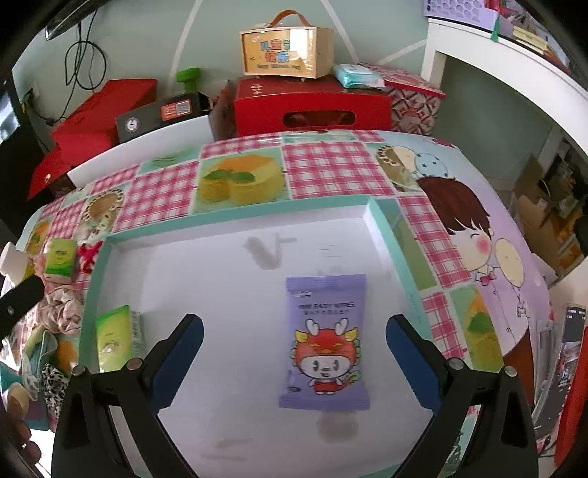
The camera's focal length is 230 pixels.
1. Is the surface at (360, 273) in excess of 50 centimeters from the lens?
no
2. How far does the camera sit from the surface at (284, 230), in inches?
8.5 inches
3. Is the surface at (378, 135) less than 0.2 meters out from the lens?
no
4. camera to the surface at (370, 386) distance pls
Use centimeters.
13.8 centimeters
